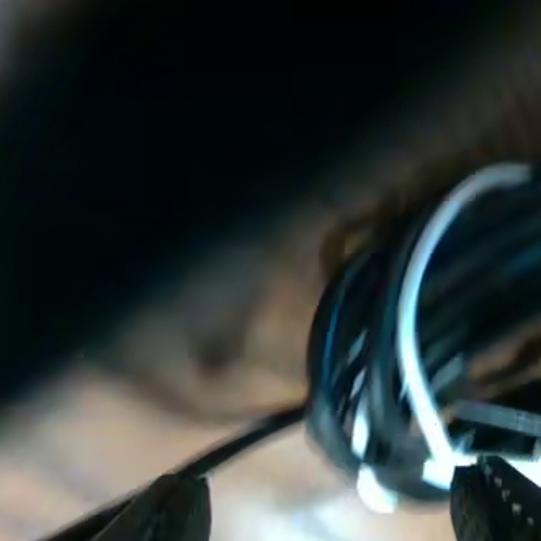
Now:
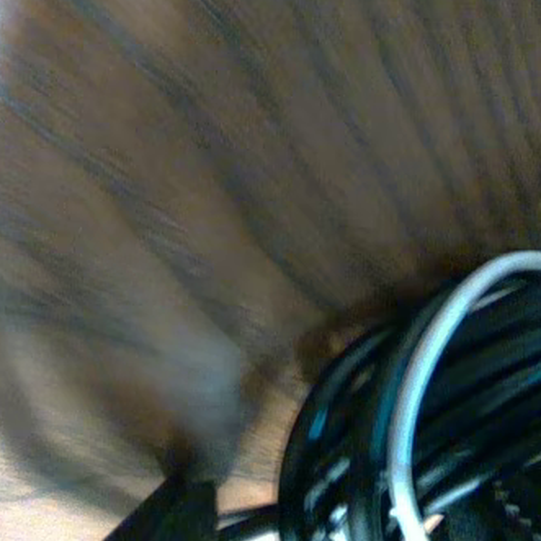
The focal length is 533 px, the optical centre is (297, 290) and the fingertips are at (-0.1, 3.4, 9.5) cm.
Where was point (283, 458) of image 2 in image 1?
[307, 354]
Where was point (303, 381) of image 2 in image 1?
[323, 279]
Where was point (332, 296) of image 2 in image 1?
[346, 207]
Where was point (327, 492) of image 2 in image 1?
[348, 367]
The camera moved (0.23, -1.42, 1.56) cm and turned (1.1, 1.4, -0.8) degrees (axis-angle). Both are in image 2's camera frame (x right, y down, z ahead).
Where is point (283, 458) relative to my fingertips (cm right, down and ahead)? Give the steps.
Match in image 1: (307, 354)
Lens distortion: small
With the camera's turn undone = (307, 354) rotated by (-1.1, -1.4, 0.8) degrees = (293, 364)
Disparity in y = 364 - 458 = -94 px
Pixels from centre = 364 - 290 = 74 px
Depth = (focal length * move down - pixels from centre * move ahead) / disparity = (533 * (-1.42) - 74 * 1.56) / (-94) = (-756.86 - 115.44) / (-94) = -872.3 / (-94) = 9.3 cm
Right of the camera = (x - centre x) * depth / focal length = (283 - 297) * 9.3 / 533 = -0.2 cm
Down from the camera = (y - centre y) * depth / focal length = (458 - 290) * 9.3 / 533 = 2.9 cm
Offset = (right, down, depth) - fingertips = (-0.2, 2.9, 9.3) - (-0.1, 3.4, 9.5) = (-0.1, -0.5, -0.2) cm
If I closed now, would that point be between the fingertips? yes
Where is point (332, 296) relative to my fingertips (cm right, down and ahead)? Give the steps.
Match in image 1: (346, 207)
Lens distortion: small
With the camera's turn undone = (346, 207) rotated by (-1.1, -1.4, 0.8) degrees = (334, 218)
Disparity in y = 218 - 296 = -78 px
Pixels from centre = 218 - 290 = -72 px
Depth = (focal length * move down - pixels from centre * move ahead) / disparity = (533 * (-1.42) - (-72) * 1.56) / (-78) = (-756.86 - (-112.32)) / (-78) = -644.54 / (-78) = 8.3 cm
Right of the camera = (x - centre x) * depth / focal length = (332 - 297) * 8.3 / 533 = 0.5 cm
Down from the camera = (y - centre y) * depth / focal length = (296 - 290) * 8.3 / 533 = 0.1 cm
Offset = (right, down, depth) - fingertips = (0.5, 0.1, 8.3) - (-0.1, 3.4, 9.5) = (0.6, -3.3, -1.2) cm
If I closed now, would that point be between the fingertips? no
